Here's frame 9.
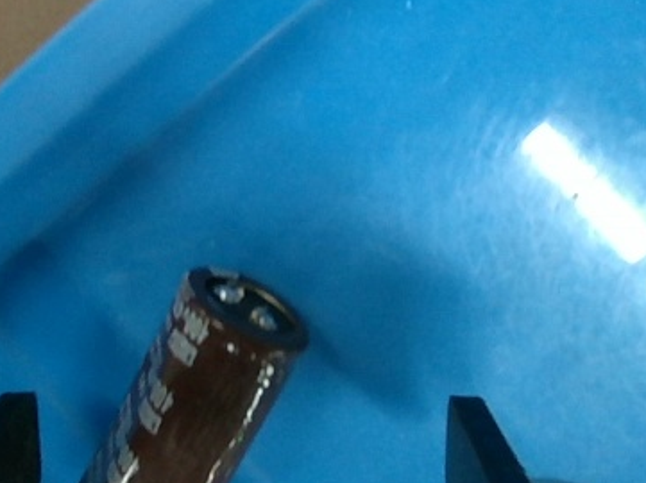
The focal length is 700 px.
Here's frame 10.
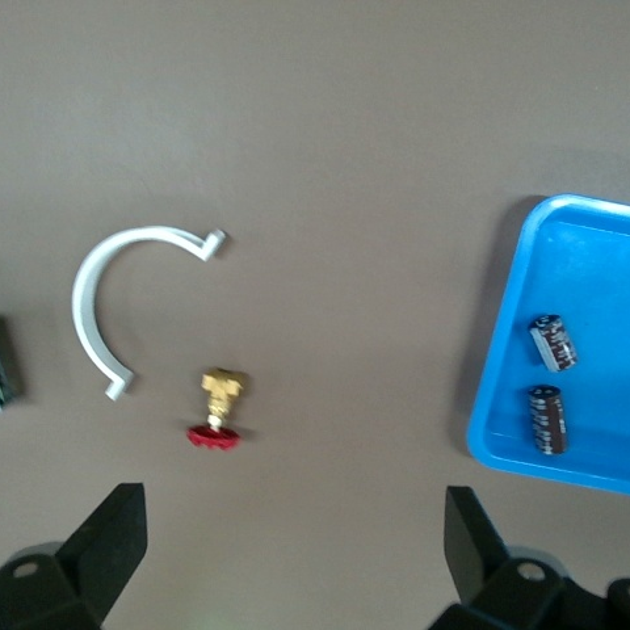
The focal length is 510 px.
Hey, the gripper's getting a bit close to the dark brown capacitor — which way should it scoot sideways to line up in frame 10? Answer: right
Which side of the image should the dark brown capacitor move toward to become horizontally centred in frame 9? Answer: right
